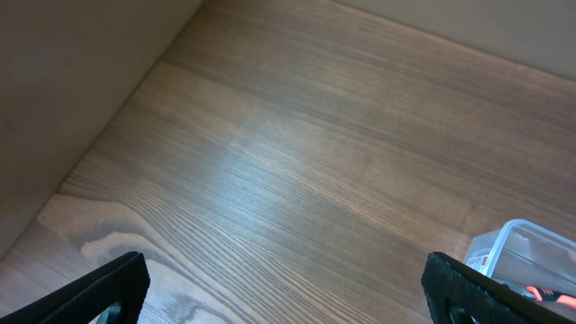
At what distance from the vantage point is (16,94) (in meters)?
0.393

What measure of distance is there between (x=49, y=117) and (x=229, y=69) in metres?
0.303

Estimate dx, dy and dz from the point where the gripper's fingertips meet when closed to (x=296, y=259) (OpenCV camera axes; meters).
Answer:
(0.012, 0.113, 0.347)

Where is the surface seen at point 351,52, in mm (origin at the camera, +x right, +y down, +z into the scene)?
(119, -210, 557)

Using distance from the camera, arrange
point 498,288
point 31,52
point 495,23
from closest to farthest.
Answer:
point 498,288, point 31,52, point 495,23

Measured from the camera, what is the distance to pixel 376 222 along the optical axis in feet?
1.473

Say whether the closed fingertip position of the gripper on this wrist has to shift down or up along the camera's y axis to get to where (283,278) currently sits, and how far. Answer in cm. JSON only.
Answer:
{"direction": "down", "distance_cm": 13.9}

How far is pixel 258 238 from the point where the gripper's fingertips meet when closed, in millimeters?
375

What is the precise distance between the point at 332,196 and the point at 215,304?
24.1cm

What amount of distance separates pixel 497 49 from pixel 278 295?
0.565 meters

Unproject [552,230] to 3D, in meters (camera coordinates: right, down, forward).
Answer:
(0.384, 0.100, 0.422)

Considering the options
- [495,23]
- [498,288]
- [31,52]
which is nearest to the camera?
[498,288]

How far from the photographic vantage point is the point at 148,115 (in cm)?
55.2

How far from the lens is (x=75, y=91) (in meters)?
0.463

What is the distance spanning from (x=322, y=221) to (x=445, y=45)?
40.3cm

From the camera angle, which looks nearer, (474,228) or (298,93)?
(474,228)

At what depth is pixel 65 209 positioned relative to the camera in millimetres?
505

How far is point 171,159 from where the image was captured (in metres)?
0.517

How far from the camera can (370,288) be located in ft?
1.375

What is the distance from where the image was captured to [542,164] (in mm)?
454

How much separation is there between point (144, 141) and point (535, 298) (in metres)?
0.657

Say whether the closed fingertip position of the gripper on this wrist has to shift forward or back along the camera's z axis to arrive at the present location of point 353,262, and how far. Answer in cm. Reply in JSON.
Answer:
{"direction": "forward", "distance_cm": 33.8}

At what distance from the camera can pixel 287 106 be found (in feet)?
1.741

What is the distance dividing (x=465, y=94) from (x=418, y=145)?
131 millimetres

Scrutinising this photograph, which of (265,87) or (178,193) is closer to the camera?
(178,193)

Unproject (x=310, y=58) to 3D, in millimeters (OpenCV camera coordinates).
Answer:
(42, -199, 561)

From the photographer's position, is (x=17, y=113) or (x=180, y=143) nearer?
(x=17, y=113)
